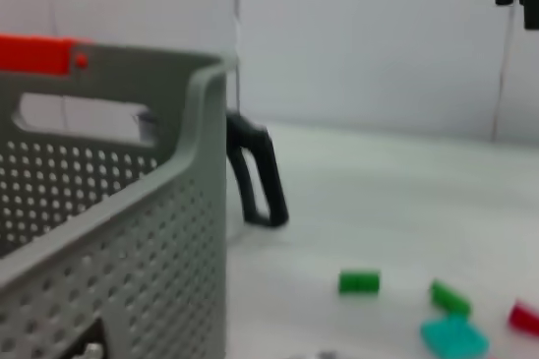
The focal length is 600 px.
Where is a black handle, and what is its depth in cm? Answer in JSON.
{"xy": [243, 136], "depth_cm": 49.9}
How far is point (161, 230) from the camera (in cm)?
27.3
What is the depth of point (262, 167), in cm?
50.6
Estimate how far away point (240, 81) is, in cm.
92.8
